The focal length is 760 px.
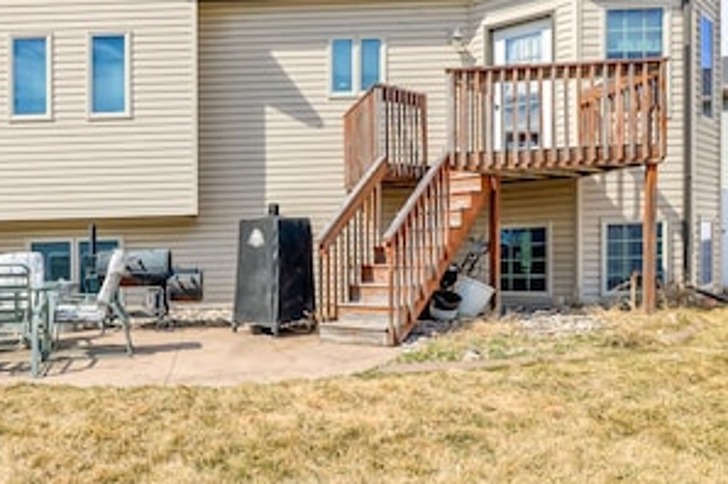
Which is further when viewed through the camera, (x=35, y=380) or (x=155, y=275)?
(x=155, y=275)

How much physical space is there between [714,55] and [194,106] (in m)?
7.77

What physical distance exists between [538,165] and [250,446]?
222 inches

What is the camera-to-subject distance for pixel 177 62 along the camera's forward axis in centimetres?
1067

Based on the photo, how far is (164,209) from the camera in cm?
1080

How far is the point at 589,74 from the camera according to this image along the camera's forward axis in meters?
9.79

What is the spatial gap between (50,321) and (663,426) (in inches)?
212

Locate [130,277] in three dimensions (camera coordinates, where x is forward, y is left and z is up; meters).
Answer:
(10.20, 3.21, -0.50)

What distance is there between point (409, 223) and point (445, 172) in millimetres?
1159

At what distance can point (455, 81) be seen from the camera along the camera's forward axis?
9690mm

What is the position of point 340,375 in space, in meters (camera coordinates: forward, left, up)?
(7.15, 0.25, -1.19)

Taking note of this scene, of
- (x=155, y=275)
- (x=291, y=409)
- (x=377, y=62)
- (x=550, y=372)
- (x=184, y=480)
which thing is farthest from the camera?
(x=377, y=62)

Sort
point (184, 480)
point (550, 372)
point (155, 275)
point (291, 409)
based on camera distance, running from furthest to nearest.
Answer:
point (155, 275)
point (550, 372)
point (291, 409)
point (184, 480)

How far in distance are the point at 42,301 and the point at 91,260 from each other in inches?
146

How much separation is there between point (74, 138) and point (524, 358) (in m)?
6.71

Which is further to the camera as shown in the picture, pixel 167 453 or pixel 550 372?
pixel 550 372

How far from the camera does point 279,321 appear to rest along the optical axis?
30.3 feet

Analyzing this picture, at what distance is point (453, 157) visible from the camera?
968 cm

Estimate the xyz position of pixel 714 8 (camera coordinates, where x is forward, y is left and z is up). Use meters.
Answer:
(12.50, -5.11, 3.55)

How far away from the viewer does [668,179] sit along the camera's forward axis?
11.7 meters

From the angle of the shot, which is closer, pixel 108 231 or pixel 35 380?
pixel 35 380

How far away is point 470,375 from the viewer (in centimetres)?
713

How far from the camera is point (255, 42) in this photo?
1162cm
